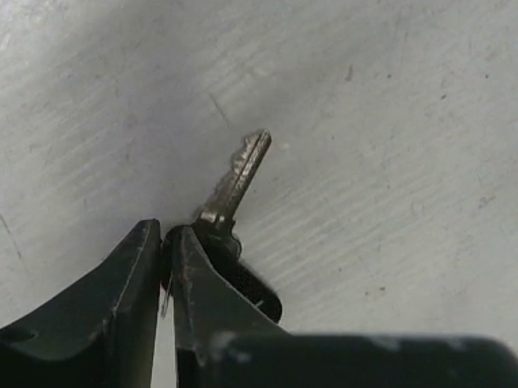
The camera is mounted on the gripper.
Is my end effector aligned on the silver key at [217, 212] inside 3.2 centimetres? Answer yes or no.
Yes

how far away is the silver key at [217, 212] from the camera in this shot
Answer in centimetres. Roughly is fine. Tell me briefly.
15 centimetres.

